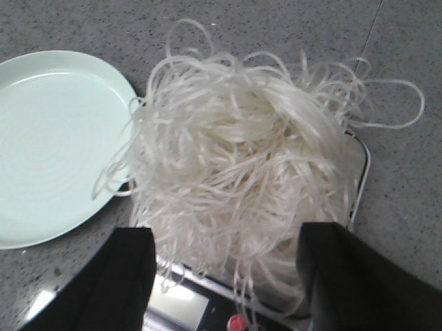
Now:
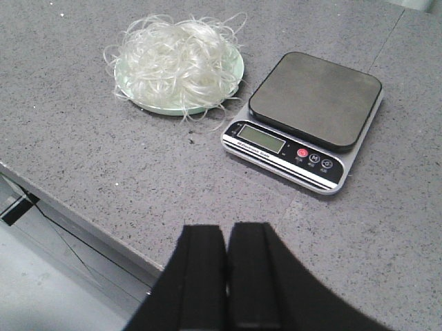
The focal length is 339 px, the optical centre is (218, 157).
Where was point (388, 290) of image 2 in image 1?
out of view
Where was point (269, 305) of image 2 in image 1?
on the gripper
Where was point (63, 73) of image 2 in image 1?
out of view
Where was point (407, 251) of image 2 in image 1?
out of view
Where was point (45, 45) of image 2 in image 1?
out of view
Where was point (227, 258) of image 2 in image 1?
on the gripper
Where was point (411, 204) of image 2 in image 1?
out of view
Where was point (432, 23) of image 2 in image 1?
out of view
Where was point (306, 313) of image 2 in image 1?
on the gripper
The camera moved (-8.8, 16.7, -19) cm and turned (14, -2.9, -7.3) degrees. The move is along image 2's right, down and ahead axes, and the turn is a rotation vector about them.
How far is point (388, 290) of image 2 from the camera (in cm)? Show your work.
In image 1: out of view, so can't triangulate
Depth by eye ≈ 31.4 cm
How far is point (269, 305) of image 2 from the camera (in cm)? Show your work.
In image 1: it moves with the camera, so can't triangulate
Depth by eye ≈ 7.8 cm
